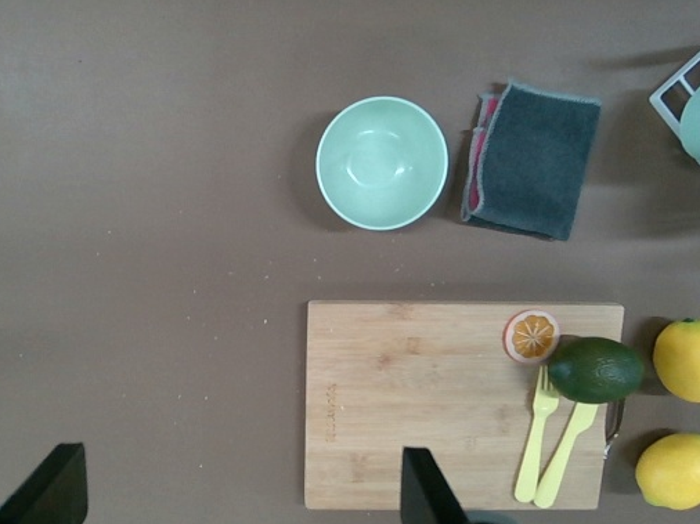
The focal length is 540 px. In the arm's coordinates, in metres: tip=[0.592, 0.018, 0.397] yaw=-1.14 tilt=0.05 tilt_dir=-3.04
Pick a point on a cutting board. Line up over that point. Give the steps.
Cutting board: pixel (401, 373)
Spot straight below the gripper: (275, 261)
Offset right in the picture ≈ 0.131 m
Offset up in the picture ≈ -0.121 m
Picture right, in the arm's axes = (cos(yaw), sin(yaw)) = (cos(-1.14), sin(-1.14)) = (0.418, -0.909)
Picture up, in the arm's axes = (-sin(yaw), cos(yaw)) = (0.909, 0.418)
Move = offset right × picture right + offset up × picture up = 0.131 × (0.418, -0.909) + (-0.121) × (0.909, 0.418) = (-0.055, -0.170) m
New position = tip + move = (0.592, 0.018) + (-0.055, -0.170) = (0.537, -0.152) m
Distance to move = √((-0.055)² + (-0.170)²) = 0.179 m
Lined up to begin with (within 0.02 m)? 0.179 ≥ 0.02, so no
